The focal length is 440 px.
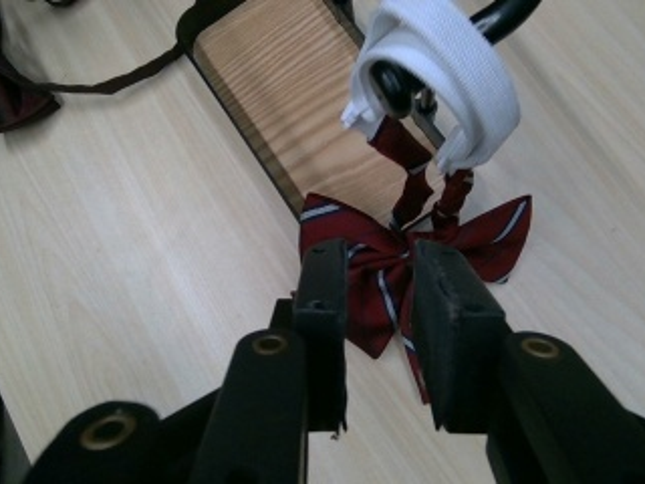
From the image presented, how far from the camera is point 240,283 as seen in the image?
0.935 feet

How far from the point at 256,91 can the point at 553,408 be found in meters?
0.278

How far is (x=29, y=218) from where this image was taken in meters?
0.311

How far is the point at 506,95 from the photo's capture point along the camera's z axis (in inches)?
3.65

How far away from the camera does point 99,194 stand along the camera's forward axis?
30.7cm

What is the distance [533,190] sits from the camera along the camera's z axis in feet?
0.890

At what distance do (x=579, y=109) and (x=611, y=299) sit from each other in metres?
0.121

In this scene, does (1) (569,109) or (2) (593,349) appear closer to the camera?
(2) (593,349)

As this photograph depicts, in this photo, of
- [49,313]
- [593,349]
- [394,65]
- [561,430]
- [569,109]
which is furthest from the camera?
[49,313]

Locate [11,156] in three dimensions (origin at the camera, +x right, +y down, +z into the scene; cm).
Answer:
(-22.4, -6.2, 32.0)

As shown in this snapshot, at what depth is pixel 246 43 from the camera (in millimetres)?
299

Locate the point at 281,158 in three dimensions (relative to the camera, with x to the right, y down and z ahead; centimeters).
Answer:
(-2.6, -5.4, 28.4)

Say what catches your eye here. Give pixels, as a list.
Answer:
- red striped bow tie [498,236]

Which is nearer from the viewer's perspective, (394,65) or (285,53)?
(394,65)

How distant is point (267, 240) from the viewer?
287 millimetres

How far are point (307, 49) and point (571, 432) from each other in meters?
0.289

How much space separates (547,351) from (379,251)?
173mm

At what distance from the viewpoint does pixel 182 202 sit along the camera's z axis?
29.8 cm
